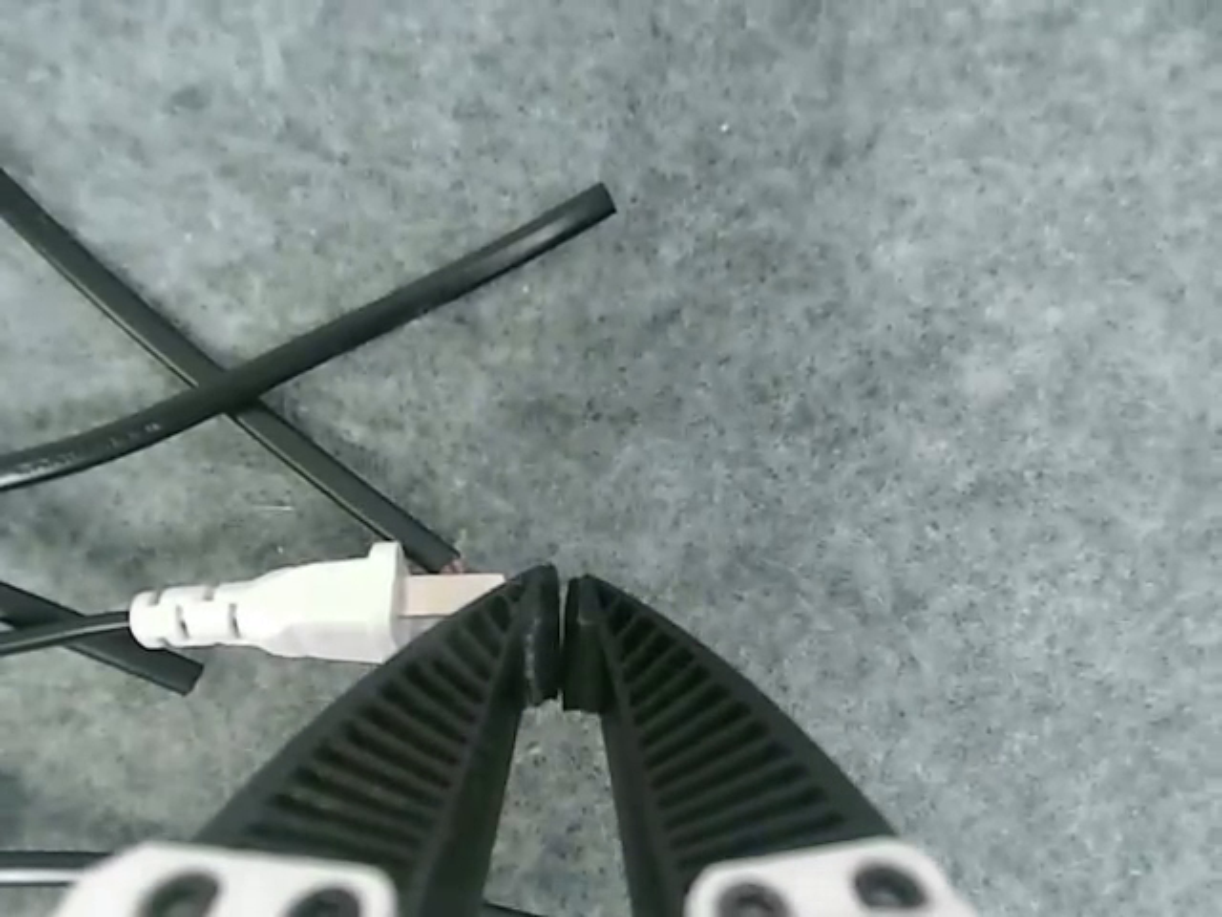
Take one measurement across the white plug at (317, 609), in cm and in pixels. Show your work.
Real span ~ 1.4 cm
Endpoints: (308, 565), (328, 660)
Apparent span = sqrt((328 - 308)**2 + (660 - 565)**2) = 97 px
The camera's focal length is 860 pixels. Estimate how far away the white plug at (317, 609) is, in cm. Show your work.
Depth = focal length * real span / apparent span = 860 * 1.4 / 97 = 12.4 cm
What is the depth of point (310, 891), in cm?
7.1
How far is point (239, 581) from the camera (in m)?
0.127
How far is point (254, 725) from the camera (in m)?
0.141
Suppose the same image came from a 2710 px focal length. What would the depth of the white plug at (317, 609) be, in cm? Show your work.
Depth = focal length * real span / apparent span = 2710 * 1.4 / 97 = 39.1 cm
